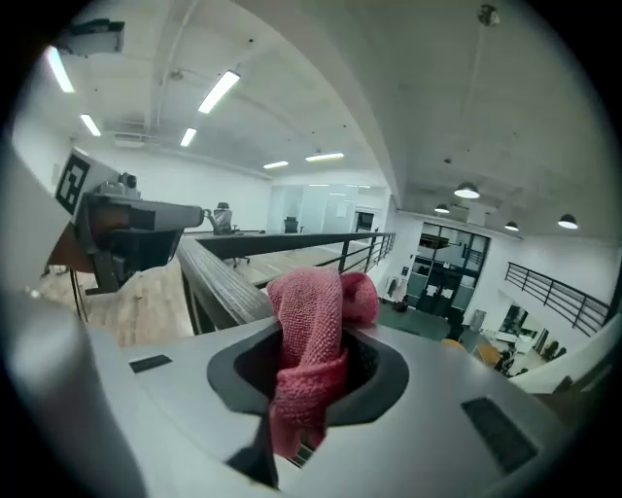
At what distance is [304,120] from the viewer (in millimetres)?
3346

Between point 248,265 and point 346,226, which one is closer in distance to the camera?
point 248,265

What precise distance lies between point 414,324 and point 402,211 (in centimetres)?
526.8

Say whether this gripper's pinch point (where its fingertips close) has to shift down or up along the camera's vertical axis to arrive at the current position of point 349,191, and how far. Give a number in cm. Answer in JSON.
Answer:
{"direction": "up", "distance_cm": 190.9}

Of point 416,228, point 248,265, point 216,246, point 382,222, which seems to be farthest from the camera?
point 416,228

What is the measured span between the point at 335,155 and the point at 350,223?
2.240m

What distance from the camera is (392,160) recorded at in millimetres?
2007

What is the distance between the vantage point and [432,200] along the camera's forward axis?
17.708 feet

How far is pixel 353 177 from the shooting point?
4.811m

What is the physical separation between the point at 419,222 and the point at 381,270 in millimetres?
4704

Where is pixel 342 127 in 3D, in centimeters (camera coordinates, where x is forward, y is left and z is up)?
(348.3, -88.0, 331.3)

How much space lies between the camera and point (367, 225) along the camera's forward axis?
7896mm

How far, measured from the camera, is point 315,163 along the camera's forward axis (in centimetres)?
532.1

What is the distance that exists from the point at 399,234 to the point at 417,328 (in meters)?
4.465

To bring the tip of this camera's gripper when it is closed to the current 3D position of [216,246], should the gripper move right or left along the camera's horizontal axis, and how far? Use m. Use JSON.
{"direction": "left", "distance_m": 0.321}

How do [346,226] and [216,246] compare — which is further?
[346,226]

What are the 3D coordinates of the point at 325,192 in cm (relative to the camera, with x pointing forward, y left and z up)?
(538.3, -51.1, 198.9)

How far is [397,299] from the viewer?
6611 mm

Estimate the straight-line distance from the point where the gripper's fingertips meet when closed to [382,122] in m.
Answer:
2.014

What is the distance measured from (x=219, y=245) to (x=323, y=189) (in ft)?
17.884

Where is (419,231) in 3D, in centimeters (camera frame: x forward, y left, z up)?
(613.9, -519.8, 59.6)

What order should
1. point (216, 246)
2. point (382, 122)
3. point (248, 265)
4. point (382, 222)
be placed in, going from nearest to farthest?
point (216, 246)
point (382, 122)
point (248, 265)
point (382, 222)

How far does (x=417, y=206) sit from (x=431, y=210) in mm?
706

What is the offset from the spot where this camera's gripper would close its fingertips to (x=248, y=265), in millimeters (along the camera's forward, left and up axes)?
(2770, 1303, -375)

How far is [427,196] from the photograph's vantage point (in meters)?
5.516

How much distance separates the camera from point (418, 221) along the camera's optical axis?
20.054ft

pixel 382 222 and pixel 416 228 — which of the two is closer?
pixel 382 222
